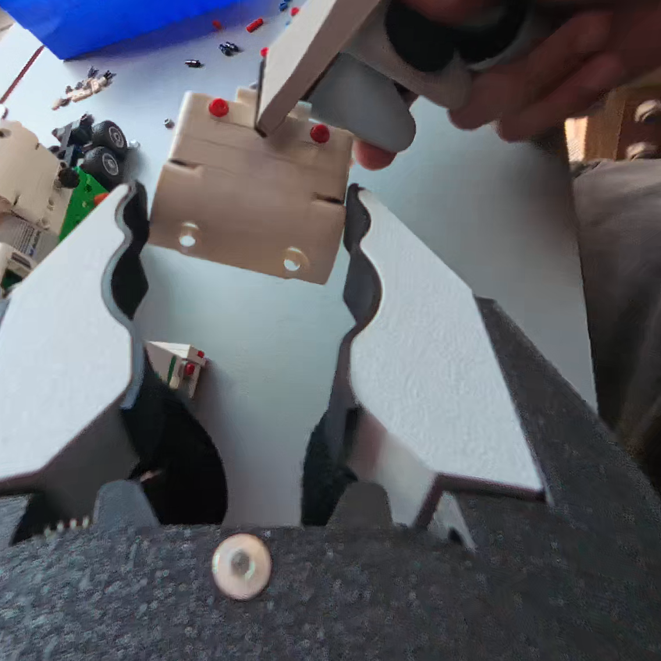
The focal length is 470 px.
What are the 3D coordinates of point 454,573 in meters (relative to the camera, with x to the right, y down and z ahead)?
(0.012, 0.024, 0.058)

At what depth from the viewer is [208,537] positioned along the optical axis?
5.6 cm

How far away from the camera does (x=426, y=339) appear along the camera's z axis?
89mm

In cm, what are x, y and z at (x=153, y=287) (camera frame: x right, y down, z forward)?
(-10.9, -2.8, 26.7)

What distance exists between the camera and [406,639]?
2.10 inches

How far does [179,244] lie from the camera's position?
0.13m

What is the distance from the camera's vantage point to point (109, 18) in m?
0.41

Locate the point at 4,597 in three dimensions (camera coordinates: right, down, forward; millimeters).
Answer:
(-34, 26, 48)

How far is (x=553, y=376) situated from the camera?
87mm

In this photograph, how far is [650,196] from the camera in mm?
366

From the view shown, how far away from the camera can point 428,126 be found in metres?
0.25

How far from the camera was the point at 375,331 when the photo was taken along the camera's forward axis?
0.09 meters
